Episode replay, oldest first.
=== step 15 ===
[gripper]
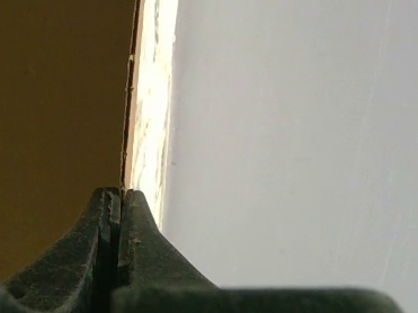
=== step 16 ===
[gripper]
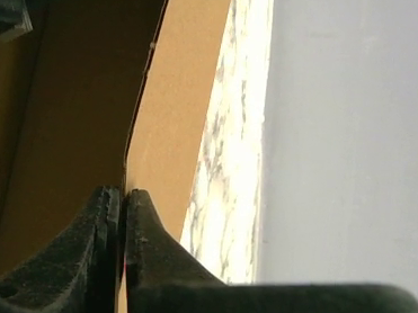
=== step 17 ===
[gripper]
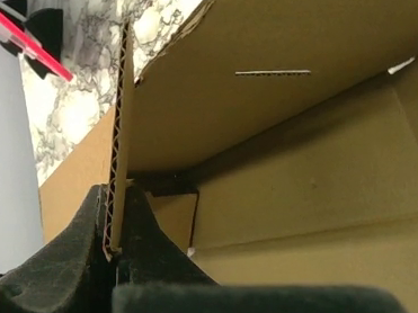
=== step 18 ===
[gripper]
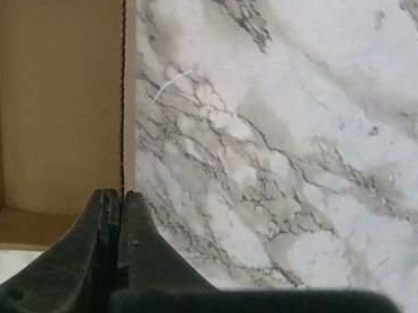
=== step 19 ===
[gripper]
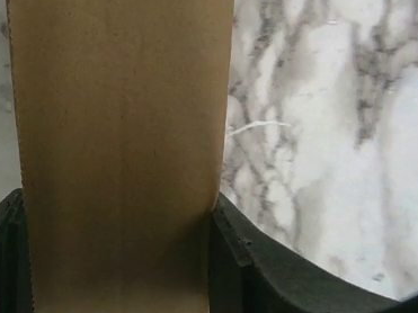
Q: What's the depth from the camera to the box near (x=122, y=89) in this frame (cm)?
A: 10.9 centimeters.
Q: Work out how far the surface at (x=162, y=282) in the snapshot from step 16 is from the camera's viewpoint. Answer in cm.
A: 7.8 centimeters.
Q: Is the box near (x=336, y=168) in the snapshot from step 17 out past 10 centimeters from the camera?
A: Yes.
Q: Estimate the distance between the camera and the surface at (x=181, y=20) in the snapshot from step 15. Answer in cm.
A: 61.1 centimeters.
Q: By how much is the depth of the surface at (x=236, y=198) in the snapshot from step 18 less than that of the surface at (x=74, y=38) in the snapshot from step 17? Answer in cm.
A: 9.6 centimeters.
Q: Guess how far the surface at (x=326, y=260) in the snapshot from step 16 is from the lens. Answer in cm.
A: 66.9 centimeters.
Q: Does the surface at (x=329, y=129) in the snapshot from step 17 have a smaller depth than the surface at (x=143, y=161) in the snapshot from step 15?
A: Yes.
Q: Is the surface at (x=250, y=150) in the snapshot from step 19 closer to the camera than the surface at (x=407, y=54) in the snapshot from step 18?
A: Yes.
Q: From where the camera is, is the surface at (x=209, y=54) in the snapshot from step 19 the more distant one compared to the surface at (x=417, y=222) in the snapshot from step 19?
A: No.
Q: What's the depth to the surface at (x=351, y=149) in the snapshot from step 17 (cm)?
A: 19.4 centimeters.
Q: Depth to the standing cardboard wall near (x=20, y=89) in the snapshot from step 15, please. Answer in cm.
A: 18.0 centimeters.
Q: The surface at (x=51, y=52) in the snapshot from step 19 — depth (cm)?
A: 10.3 centimeters.
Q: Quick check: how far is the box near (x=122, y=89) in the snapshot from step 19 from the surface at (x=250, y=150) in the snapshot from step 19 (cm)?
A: 16.2 centimeters.
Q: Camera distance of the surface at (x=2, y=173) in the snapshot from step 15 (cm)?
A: 18.9 centimeters.
